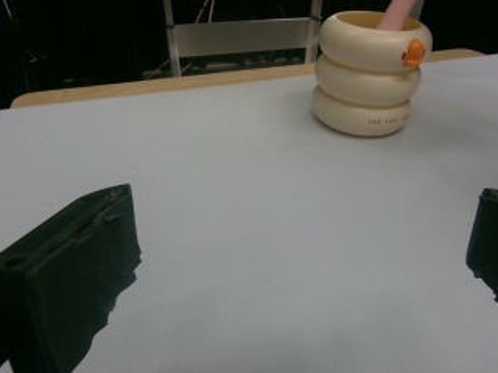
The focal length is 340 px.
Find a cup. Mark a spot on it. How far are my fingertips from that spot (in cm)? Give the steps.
Where the fingertips would meet: at (299, 209), depth ≈ 11.4 cm
Cup: at (368, 73), depth ≈ 29.8 cm
Forward = object depth − fingertip depth = 29.8 − 11.4 = 18.4 cm
Right of the fingertips ≈ 7.6 cm
Down from the fingertips ≈ -10.8 cm
Total distance = √(forward² + right² + down²) = √(18.4² + 7.6² + (-10.8)²) = 22.6 cm
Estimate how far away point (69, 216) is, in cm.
7.2
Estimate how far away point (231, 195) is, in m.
0.260
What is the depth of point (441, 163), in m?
0.306
